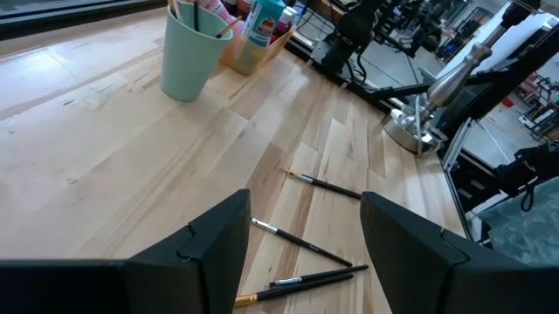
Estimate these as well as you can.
Work out how much the end effector should move sideways and vertically to point at the cup.
(a) 11.9 cm to the right and 6.2 cm up (b) 11.9 cm to the right and 6.2 cm down (c) 11.9 cm to the left and 6.2 cm up (d) 11.9 cm to the left and 6.2 cm down
(c) 11.9 cm to the left and 6.2 cm up
How far are the pincers' tips from the loose brushes?
(a) 32.8 cm (b) 23.0 cm (c) 46.7 cm
(b) 23.0 cm
how much further does the gripper need to advance to be level with the cup
(a) 17.1 cm (b) 26.3 cm
(b) 26.3 cm
